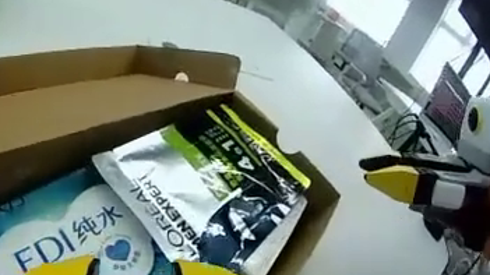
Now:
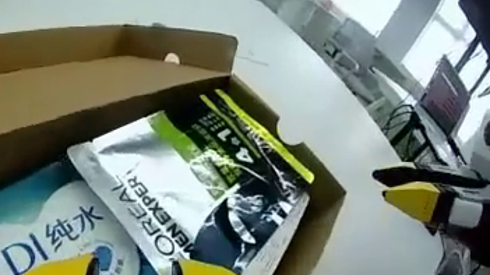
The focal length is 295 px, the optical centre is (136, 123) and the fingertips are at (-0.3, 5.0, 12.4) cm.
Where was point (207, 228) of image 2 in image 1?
[212, 225]
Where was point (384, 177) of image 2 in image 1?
[369, 165]
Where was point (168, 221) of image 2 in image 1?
[178, 218]
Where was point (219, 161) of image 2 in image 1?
[223, 168]
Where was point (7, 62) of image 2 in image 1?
[33, 79]
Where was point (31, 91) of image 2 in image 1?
[57, 106]
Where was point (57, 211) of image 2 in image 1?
[82, 210]
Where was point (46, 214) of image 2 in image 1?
[72, 213]
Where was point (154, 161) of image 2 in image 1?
[166, 167]
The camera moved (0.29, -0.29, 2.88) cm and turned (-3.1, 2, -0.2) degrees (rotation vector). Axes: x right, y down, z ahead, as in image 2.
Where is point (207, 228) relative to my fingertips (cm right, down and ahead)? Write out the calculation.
Match in image 1: (212, 225)
Lens distortion: small
Without the rotation = (212, 225) rotated by (3.1, -2, 0.2) degrees = (200, 207)
Disparity in y = 207 − 228 = -21 px
Pixels from centre = 207 − 123 = 84 px
Depth = (focal length × move down − pixels from centre × move ahead) / disparity = (295 × (-0.29) − 84 × 2.88) / (-21) = (-85.55 − 241.92) / (-21) = -327.47 / (-21) = 15.6 cm
Right of the camera ≈ 4.0 cm
Down from the camera ≈ 5.9 cm
From the fingertips = (right, down, depth) − fingertips = (4.0, 5.9, 15.6) − (-0.3, 5.0, 12.4) = (4.3, 0.9, 3.2) cm
Between the fingers? no
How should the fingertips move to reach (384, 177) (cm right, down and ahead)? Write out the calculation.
Match in image 1: (369, 165)
Lens distortion: too large to triangulate
Estimated depth ≈ 19.3 cm
Right of the camera ≈ 22.5 cm
Down from the camera ≈ 4.9 cm
From the fingertips = (right, down, depth) − fingertips = (22.5, 4.9, 19.3) − (-0.3, 5.0, 12.4) = (22.8, -0.1, 6.9) cm
Between the fingers? no
